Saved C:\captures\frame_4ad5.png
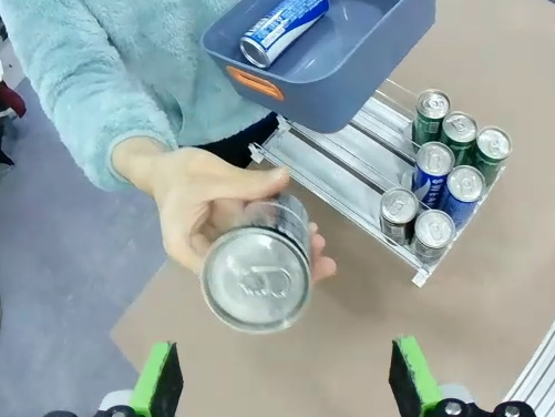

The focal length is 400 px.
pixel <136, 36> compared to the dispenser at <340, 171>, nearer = pixel <136, 36>
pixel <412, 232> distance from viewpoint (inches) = 21.9
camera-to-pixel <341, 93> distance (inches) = 15.7
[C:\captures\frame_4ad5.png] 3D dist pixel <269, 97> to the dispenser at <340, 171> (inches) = 11.0
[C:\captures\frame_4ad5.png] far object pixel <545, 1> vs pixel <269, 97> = pixel <545, 1>
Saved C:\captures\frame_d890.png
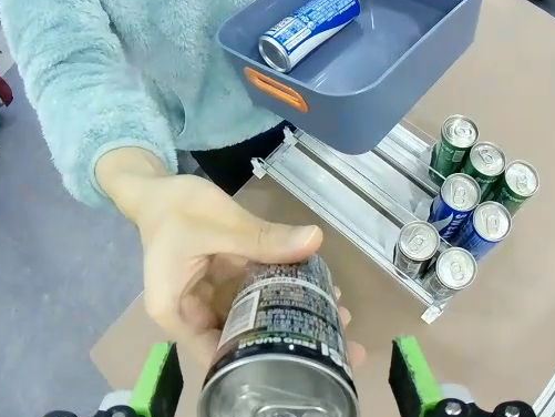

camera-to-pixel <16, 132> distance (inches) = 83.8
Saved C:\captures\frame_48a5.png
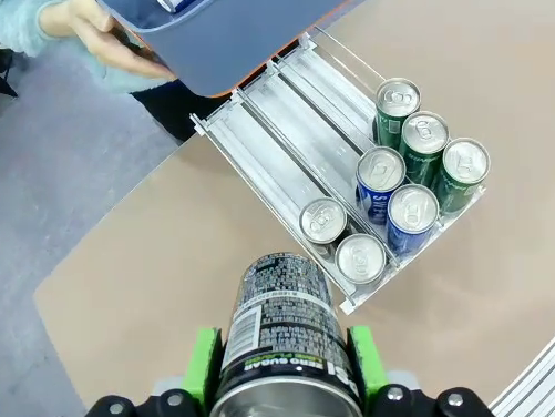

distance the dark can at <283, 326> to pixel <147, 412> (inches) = 2.0
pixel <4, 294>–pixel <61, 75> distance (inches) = 51.7
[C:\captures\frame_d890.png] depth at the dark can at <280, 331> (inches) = 5.1
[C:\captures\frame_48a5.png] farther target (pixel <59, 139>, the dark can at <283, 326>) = pixel <59, 139>
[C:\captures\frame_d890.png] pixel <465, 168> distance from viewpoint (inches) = 19.7
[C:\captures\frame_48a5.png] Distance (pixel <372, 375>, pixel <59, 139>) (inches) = 87.7
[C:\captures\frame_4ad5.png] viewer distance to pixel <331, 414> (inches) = 21.8
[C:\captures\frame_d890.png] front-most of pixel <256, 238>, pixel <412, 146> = pixel <256, 238>
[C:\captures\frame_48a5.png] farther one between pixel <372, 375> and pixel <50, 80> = pixel <50, 80>
